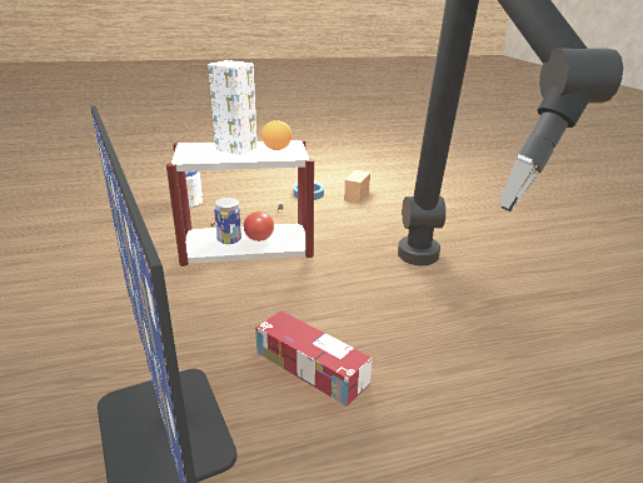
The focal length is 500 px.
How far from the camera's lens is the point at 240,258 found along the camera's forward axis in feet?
3.99

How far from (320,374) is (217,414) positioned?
0.566 ft

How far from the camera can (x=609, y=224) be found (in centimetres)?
143.0

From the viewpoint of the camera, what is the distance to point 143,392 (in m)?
0.82

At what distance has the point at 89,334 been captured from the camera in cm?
96.4

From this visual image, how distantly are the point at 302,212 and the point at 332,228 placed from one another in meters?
0.10

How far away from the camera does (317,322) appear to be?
3.300 feet

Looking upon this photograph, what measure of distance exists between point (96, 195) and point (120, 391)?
2.955ft

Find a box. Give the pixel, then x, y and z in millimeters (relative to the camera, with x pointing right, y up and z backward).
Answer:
(314, 357), at (-11, -189, -824)

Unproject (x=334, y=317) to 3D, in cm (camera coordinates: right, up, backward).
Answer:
(2.7, -15.4, -102.1)

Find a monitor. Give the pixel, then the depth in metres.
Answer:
(136,406), 0.793 metres

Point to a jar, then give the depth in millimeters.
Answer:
[228,220], 1221 millimeters

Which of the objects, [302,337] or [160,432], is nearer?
[160,432]

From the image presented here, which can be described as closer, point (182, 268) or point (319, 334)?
point (319, 334)

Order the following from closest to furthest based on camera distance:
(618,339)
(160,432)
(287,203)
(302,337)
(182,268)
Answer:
(160,432), (302,337), (618,339), (182,268), (287,203)

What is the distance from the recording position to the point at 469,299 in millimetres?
1083

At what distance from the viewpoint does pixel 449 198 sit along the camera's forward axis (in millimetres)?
1584

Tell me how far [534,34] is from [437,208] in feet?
1.52

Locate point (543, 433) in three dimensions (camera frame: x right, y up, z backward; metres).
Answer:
(0.340, -0.294, -0.763)

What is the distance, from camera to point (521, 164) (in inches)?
29.24
